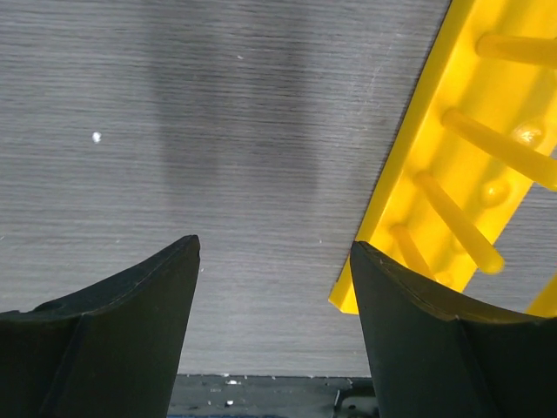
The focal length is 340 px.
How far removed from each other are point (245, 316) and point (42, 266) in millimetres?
132

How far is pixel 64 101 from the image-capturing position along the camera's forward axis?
160 millimetres

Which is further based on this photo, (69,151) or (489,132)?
(69,151)

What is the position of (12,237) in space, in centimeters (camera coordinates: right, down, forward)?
(-15.6, 1.7, 19.7)

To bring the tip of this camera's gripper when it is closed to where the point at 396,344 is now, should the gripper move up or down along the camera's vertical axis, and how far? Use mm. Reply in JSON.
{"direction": "down", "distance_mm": 19}

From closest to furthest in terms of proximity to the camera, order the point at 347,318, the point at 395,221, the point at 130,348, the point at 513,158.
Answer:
the point at 130,348 → the point at 513,158 → the point at 395,221 → the point at 347,318

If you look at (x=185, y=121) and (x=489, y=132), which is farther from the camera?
(x=185, y=121)

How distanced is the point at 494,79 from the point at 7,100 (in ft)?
0.731

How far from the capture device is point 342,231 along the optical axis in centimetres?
20.4

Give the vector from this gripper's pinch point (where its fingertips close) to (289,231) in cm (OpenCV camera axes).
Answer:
(0.8, -0.5, 5.3)

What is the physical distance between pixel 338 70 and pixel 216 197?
0.090 m

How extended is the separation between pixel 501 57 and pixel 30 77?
20.2 cm

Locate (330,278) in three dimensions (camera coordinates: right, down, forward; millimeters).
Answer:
(33, 45, 222)

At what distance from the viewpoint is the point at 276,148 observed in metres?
0.176

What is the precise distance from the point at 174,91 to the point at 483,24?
136 millimetres

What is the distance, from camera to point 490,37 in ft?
0.444

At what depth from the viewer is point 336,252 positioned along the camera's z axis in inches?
8.32

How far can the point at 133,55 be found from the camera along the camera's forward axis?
151 mm

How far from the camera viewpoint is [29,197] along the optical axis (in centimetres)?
18.4

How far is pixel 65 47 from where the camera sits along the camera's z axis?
0.149 m

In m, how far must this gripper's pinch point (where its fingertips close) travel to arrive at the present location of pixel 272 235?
0.054

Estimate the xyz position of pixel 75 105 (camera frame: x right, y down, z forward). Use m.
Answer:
(-0.098, -0.049, 0.161)

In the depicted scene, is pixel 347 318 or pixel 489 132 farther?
pixel 347 318

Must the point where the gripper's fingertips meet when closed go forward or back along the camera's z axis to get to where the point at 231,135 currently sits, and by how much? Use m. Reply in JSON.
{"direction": "forward", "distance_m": 0.023}

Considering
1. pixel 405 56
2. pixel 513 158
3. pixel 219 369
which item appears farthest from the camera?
pixel 219 369

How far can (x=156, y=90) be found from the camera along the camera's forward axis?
0.523 ft

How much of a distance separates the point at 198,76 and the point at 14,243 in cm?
15.1
